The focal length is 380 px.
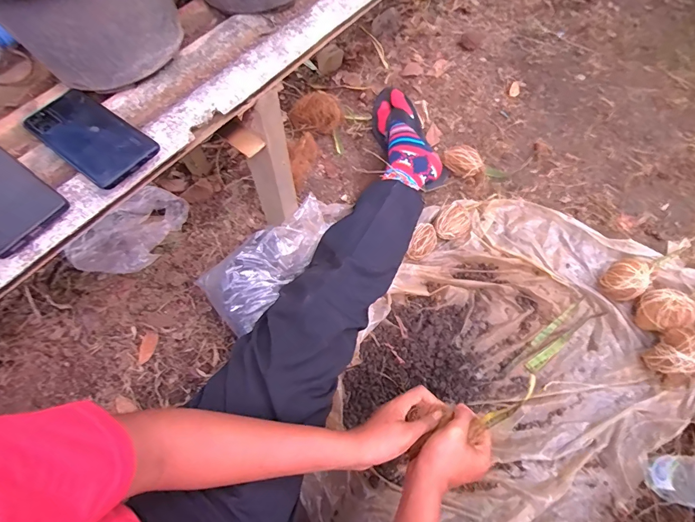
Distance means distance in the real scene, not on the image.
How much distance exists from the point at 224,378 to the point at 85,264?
1.519ft

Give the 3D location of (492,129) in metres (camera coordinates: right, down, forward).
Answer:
(0.380, -0.344, 1.002)

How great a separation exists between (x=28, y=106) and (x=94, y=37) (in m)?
0.153

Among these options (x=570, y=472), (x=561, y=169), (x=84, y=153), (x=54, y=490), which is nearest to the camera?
(x=54, y=490)

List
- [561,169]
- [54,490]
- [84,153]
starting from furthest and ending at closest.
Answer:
[561,169] > [84,153] > [54,490]

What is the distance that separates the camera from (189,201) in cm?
96.4

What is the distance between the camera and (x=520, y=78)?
3.592 ft

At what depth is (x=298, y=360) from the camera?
56.4cm

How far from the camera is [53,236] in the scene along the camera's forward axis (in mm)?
388

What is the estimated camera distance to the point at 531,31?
46.92 inches

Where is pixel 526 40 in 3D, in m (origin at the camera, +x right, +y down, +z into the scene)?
(0.549, -0.676, 1.172)

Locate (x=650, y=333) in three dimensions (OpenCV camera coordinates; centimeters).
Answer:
(57.1, 13.6, 71.9)

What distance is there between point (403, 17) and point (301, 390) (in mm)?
1133

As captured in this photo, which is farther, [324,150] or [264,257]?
[324,150]

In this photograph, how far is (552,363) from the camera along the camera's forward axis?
2.370ft

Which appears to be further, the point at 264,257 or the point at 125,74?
the point at 264,257

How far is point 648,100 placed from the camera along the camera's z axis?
1049mm

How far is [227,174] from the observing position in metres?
0.978

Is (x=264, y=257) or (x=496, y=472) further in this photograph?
(x=264, y=257)

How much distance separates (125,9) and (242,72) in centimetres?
13.1

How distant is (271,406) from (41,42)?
1.640 feet

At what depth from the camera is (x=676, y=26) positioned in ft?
3.831

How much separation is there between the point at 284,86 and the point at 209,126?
2.246ft
